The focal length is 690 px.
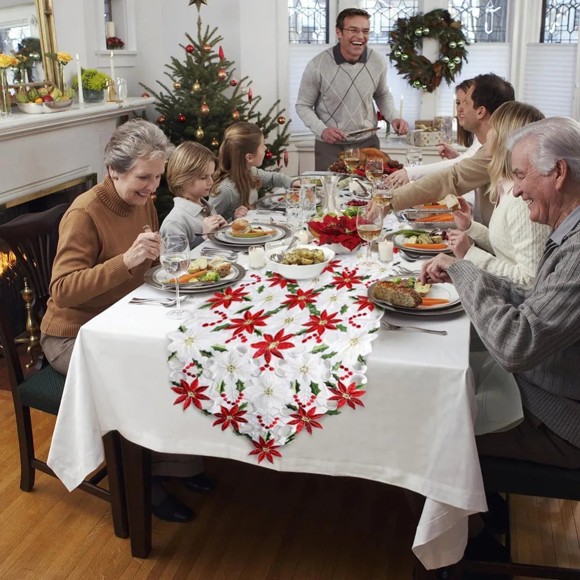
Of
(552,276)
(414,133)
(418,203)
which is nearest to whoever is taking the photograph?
(552,276)

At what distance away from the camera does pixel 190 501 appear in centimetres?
230

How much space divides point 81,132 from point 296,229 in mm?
1951

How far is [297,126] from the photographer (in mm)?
5891

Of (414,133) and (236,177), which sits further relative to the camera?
(414,133)

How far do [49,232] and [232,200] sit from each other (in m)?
1.13

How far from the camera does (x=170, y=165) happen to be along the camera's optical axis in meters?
2.78

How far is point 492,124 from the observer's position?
2371 mm

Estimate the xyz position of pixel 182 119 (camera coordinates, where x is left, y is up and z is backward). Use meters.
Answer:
(0.70, 1.10, -4.43)

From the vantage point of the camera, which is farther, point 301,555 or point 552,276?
point 301,555

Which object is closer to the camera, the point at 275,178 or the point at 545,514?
the point at 545,514

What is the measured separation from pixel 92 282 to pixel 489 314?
1.14 meters

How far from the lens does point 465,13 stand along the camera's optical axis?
5.57 meters

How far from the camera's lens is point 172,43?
16.6ft

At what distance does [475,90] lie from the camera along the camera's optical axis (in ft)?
9.78

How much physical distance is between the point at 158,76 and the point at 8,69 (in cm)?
172

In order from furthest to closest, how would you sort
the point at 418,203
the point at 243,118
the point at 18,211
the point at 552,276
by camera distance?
the point at 243,118 > the point at 18,211 > the point at 418,203 > the point at 552,276

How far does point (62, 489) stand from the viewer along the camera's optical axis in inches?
93.8

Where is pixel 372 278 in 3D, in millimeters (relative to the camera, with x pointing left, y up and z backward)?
(-249, 34, -2078)

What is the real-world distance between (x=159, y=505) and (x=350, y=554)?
628mm

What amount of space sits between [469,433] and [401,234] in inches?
43.3

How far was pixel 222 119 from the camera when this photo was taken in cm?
459

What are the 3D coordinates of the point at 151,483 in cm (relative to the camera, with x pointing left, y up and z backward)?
(42, -59, -208)
